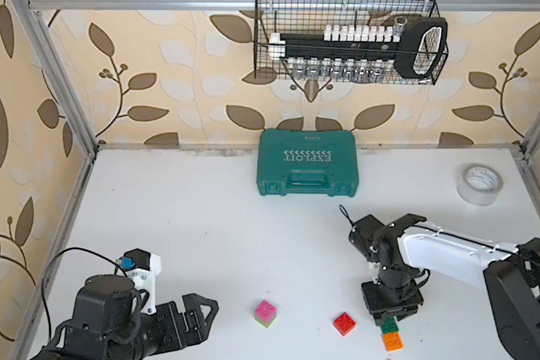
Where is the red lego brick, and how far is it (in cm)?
(344, 323), 90.4 cm
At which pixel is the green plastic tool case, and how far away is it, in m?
(290, 162), 1.141 m
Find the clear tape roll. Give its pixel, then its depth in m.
(477, 184), 1.143 m
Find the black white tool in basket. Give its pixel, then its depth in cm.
(415, 47), 84.9 cm
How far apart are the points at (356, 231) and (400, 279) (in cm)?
11.6
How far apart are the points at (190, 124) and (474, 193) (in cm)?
73.1
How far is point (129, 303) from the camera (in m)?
0.545
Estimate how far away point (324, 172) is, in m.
1.111
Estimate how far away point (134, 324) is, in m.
0.551
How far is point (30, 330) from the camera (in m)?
0.970
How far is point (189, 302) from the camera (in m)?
0.634
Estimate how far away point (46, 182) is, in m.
1.070
